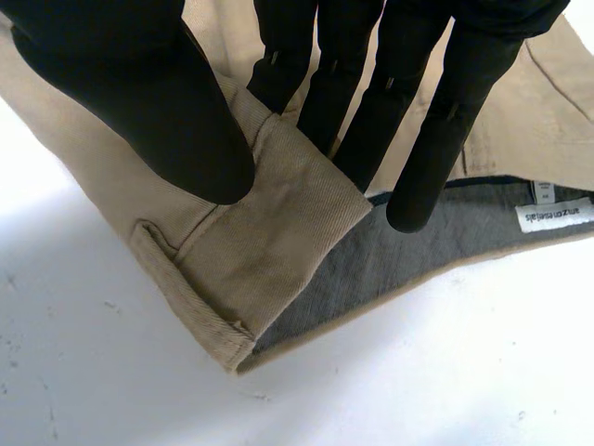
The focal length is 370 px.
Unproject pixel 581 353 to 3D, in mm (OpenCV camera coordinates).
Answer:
(168, 78, 212)

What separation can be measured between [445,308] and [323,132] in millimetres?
109

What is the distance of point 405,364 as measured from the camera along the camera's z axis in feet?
0.54

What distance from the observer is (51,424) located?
0.11 metres

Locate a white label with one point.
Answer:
(553, 215)

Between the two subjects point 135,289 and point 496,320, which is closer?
point 135,289

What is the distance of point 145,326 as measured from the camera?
0.424ft

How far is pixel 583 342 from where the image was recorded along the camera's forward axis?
0.706 ft

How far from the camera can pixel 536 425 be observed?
0.18 metres

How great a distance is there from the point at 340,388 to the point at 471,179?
138 mm

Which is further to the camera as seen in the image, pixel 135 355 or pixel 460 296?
pixel 460 296

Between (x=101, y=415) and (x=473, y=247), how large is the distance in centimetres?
18.6

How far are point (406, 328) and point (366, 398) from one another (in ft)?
0.12

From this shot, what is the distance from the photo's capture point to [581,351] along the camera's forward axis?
0.21m

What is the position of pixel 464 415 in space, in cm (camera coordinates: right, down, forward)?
(8.0, 9.1, 16.9)

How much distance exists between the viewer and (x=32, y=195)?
127 millimetres

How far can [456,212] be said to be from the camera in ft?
0.66
